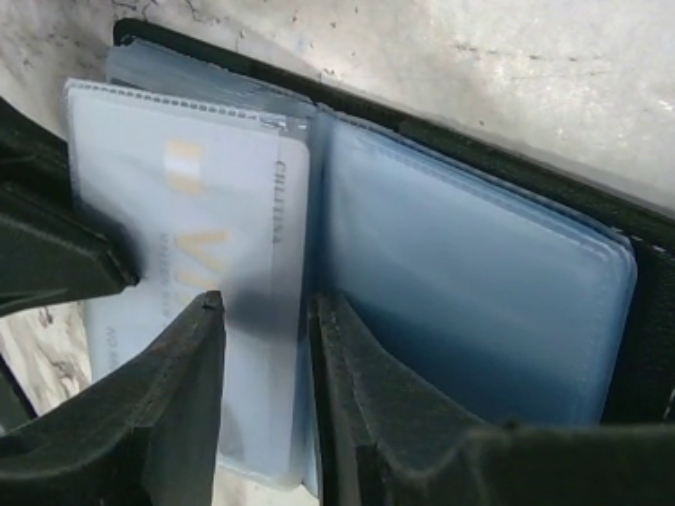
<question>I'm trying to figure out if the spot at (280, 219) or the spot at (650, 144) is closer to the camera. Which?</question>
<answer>the spot at (650, 144)</answer>
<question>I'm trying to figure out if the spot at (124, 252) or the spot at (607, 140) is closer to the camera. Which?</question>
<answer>the spot at (607, 140)</answer>
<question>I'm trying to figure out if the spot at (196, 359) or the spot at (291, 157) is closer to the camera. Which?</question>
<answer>the spot at (196, 359)</answer>
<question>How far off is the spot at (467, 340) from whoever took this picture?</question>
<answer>11.8 centimetres</answer>
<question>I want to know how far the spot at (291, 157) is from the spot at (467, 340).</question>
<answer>4.5 centimetres</answer>
